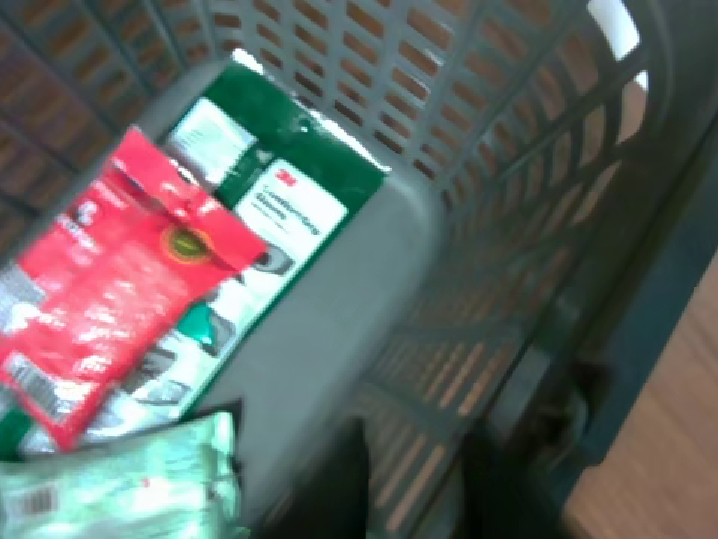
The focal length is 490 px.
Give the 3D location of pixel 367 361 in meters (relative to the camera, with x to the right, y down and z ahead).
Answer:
(0.007, 0.064, 0.337)

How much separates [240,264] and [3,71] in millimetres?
157

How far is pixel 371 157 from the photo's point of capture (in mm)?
371

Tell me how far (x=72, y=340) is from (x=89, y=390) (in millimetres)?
31

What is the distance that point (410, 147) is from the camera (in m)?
0.346

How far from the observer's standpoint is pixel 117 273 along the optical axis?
31.3 centimetres

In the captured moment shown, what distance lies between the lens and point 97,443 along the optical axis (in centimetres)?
31.5

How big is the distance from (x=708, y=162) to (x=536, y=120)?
13.1cm

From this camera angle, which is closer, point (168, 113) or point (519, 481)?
point (519, 481)

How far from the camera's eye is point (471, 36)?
9.20 inches

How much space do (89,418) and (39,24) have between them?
220mm

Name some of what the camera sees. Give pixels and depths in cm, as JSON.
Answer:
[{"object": "red foil packet", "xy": [93, 300], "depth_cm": 30.9}, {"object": "pale green wrapped packet", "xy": [124, 479], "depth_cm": 30.2}]

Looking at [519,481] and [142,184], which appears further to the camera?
[142,184]

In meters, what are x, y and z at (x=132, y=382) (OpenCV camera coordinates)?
(-0.143, 0.072, 0.324)

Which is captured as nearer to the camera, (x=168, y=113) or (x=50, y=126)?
(x=50, y=126)

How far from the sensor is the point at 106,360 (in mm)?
307

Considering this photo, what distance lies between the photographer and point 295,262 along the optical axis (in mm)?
351

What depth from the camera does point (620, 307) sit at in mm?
106
